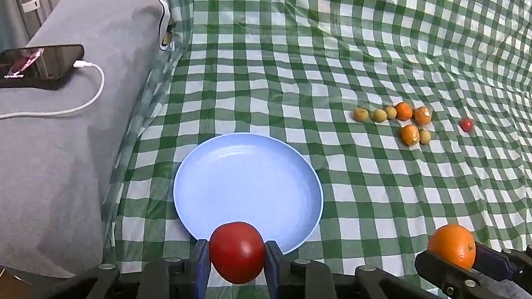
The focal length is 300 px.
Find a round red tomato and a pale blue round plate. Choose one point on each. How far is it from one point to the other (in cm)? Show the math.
Round red tomato: at (236, 251), depth ≈ 13.3 cm
Pale blue round plate: at (247, 171), depth ≈ 42.7 cm
Gap in the image plane ≈ 4.1 cm
Depth gap = 42.7 − 13.3 = 29.4 cm
Distance = √(gap in the image plane² + depth gap²) = √(4.1² + 29.4²) = 29.7 cm
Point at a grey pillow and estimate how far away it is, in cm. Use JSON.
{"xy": [44, 168], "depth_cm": 25.4}
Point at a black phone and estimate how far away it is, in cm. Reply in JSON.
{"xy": [31, 66], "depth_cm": 29.0}
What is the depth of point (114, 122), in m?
0.376
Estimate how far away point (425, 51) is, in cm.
66.1
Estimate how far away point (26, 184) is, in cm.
23.5
